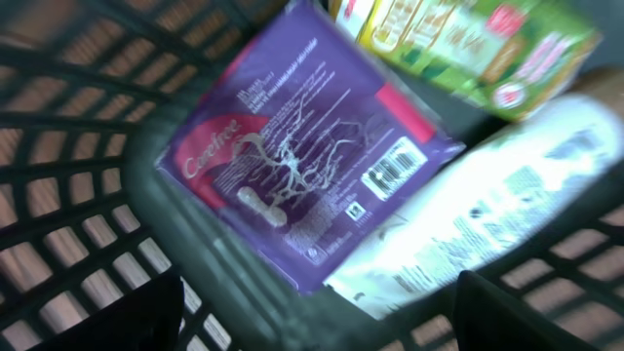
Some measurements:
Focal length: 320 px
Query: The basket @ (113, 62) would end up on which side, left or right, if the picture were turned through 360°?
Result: left
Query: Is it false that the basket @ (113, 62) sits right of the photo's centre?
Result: yes
